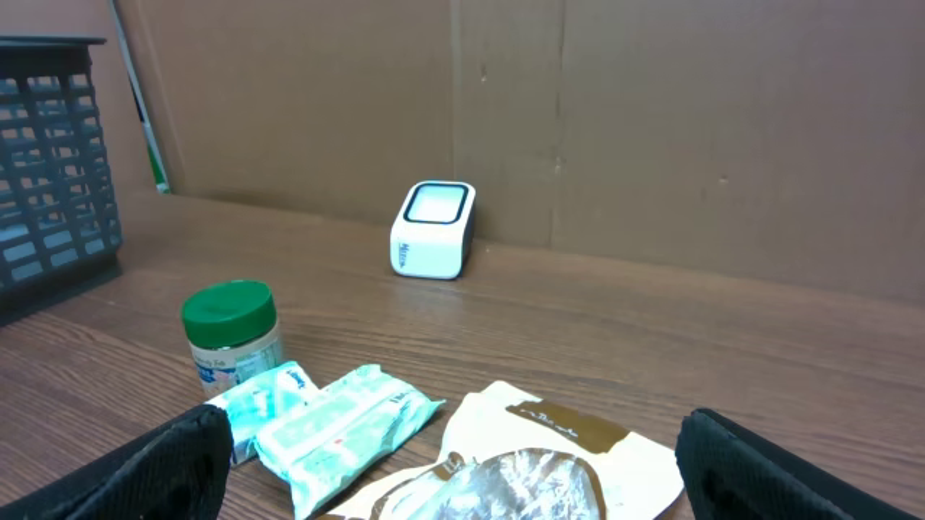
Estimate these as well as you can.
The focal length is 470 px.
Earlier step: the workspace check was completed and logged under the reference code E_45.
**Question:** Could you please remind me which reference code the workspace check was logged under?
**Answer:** The workspace check was logged under the reference code E_45.

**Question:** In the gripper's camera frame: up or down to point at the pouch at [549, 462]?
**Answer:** Down

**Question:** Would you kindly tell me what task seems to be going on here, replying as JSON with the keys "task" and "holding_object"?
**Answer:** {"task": "possibly picking up or sorting items on a tabletop", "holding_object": false}

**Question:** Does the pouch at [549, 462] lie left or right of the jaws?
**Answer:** Right

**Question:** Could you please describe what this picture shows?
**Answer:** An open gripper with two black fingers faces a wooden surface holding a green-lidded jar, two teal packets, a cream and brown pouch, a small white device and a dark plastic basket, with a brown panel behind.

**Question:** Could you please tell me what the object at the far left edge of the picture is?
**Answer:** A dark plastic basket

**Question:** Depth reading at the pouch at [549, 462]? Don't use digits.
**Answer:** Twenty-eight centimetres

